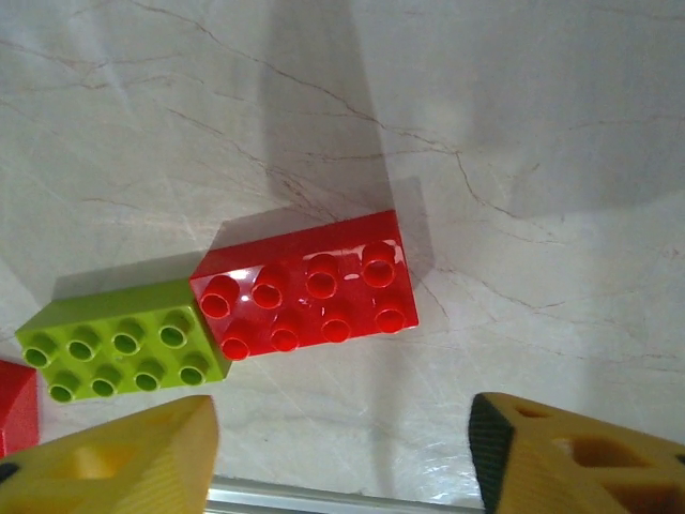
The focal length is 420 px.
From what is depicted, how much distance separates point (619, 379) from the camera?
0.510 ft

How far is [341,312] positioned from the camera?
0.400 feet

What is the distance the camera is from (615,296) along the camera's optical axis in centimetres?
13.9

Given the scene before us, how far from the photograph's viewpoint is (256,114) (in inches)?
4.66

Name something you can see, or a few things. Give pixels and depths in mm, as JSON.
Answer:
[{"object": "lime green studded brick", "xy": [123, 347], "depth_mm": 132}, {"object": "pale counter", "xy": [514, 129], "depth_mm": 117}]

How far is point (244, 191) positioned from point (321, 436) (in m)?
0.109

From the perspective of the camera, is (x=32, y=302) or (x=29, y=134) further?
(x=32, y=302)

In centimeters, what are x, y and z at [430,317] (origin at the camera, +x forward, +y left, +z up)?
(14.7, -3.3, -2.1)

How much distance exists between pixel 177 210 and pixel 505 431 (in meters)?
0.110

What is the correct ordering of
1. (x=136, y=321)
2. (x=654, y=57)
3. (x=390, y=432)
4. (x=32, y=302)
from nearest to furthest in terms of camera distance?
(x=654, y=57)
(x=136, y=321)
(x=32, y=302)
(x=390, y=432)

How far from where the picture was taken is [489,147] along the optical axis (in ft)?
0.392

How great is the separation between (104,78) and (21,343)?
90 mm

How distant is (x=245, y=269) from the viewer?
0.393ft

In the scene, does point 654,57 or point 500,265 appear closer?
point 654,57

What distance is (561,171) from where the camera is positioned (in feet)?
0.399

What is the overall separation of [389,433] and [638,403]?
97 millimetres

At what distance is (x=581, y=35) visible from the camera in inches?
4.16

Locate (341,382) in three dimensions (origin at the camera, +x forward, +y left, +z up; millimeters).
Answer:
(163, -2, -48)
